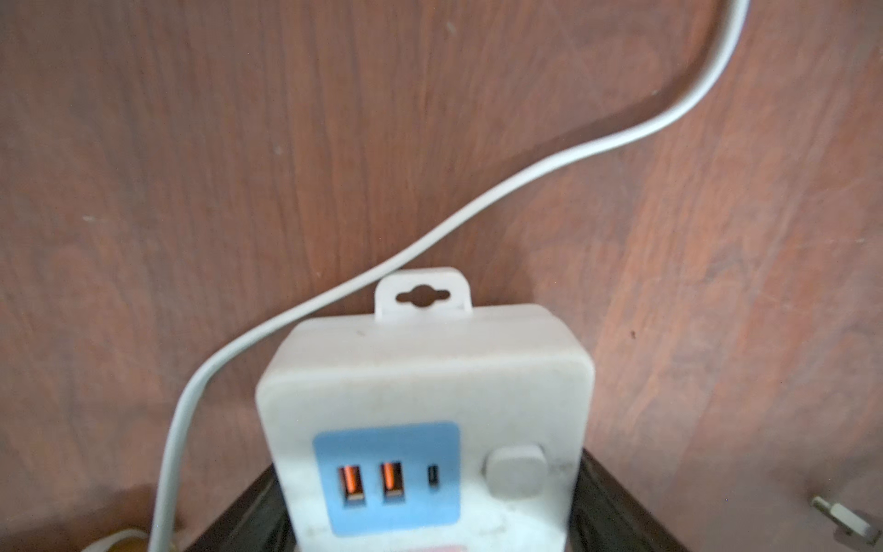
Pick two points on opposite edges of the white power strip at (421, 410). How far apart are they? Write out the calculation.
Real size: about 7.5 cm
Opposite edges: (259, 410), (587, 410)
Size in pixels = 587 - 259 = 328 px
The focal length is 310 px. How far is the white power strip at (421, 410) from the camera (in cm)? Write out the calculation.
Distance from the camera = focal length * real size / size in pixels = 310 * 7.5 / 328 = 7.1 cm
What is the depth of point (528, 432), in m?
0.073
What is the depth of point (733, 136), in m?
0.081
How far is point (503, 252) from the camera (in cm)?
8.5
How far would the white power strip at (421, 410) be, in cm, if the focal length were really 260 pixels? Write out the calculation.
Distance from the camera = focal length * real size / size in pixels = 260 * 7.5 / 328 = 5.9 cm
